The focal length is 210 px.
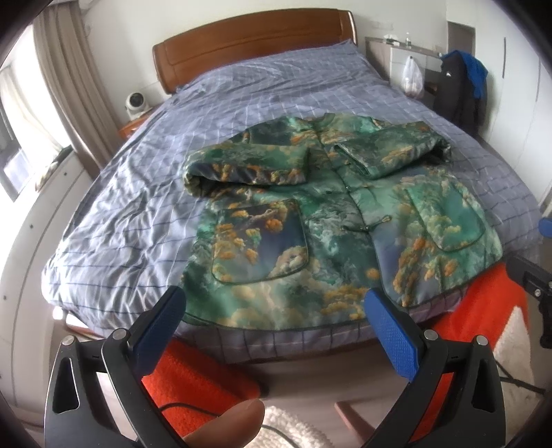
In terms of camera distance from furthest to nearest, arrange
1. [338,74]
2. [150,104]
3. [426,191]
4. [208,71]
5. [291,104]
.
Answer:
[150,104], [208,71], [338,74], [291,104], [426,191]

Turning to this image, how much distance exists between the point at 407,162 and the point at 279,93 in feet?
2.470

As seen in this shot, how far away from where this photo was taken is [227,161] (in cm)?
39.1

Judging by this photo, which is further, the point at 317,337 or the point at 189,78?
the point at 189,78

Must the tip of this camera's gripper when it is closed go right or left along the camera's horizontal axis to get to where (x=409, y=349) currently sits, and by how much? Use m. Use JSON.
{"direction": "right", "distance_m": 0.051}

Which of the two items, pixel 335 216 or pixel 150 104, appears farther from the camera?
pixel 150 104

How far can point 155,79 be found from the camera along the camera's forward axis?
4.777 ft

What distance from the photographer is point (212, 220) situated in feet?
1.141

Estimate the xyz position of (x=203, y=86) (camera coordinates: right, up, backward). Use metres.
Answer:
(-0.500, 1.007, -1.206)

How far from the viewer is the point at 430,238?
0.837 ft

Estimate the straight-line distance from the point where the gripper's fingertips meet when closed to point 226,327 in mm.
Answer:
146

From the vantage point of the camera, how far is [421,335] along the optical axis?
6.1cm

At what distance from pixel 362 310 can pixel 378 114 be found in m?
0.667

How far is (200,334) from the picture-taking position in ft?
1.078

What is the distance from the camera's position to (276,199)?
0.351 m

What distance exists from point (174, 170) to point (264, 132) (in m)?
0.273

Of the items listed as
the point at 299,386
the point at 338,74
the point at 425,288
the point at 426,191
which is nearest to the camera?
the point at 425,288

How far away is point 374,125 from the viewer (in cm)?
49.3

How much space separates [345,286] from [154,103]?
2.344 meters

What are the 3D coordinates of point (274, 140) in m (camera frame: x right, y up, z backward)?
(0.001, 0.227, -0.517)

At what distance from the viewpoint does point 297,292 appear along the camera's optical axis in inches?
9.73

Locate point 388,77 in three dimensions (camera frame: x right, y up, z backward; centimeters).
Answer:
(96.8, 127.1, -126.4)

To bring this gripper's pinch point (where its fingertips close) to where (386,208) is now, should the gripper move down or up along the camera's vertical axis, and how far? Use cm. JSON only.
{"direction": "up", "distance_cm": 6.4}

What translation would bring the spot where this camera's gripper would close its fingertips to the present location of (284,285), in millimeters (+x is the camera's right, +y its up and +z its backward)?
(13, -35, -119)

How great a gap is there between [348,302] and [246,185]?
27.6 cm

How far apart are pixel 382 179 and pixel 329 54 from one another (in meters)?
1.567

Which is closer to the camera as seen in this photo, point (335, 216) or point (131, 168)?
point (335, 216)
